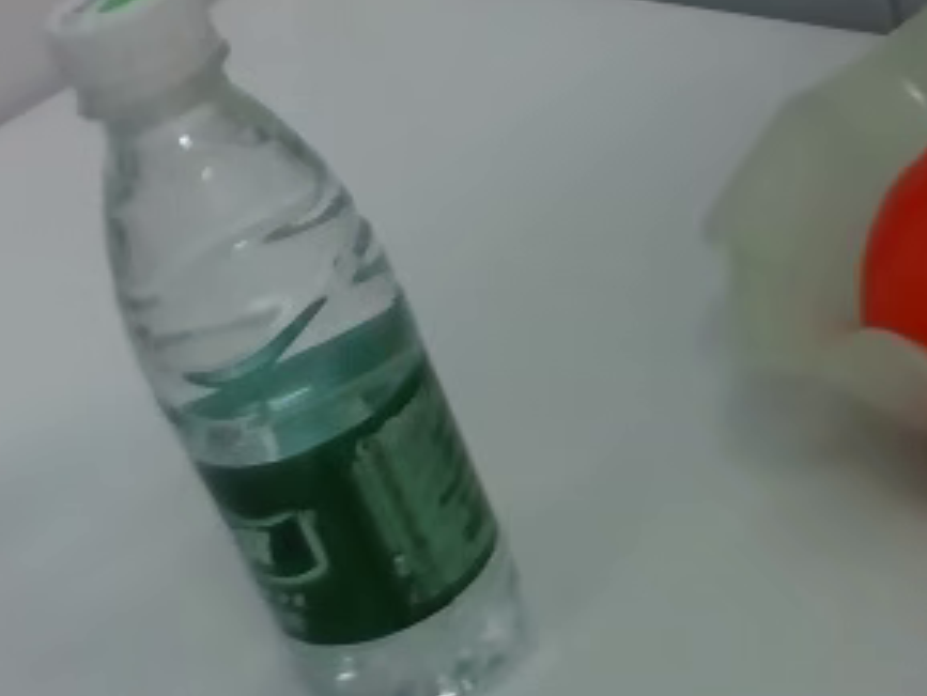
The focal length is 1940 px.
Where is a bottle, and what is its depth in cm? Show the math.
Position in the image: (271, 328)
Endpoints: (159, 399), (397, 280)
Size in pixels = sqrt((397 - 159)**2 + (399 - 280)**2) = 266 px
True size ~ 5.8 cm
Depth = focal length * true size / size in pixels = 1940 * 5.8 / 266 = 42.3 cm
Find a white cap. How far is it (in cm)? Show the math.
Position in the image: (136, 33)
Endpoints: (61, 70), (199, 2)
Size in pixels = sqrt((199 - 61)**2 + (70 - 2)**2) = 154 px
True size ~ 3.0 cm
Depth = focal length * true size / size in pixels = 1940 * 3.0 / 154 = 37.8 cm
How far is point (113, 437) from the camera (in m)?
0.64
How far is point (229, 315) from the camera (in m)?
0.40
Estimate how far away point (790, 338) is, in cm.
45.9
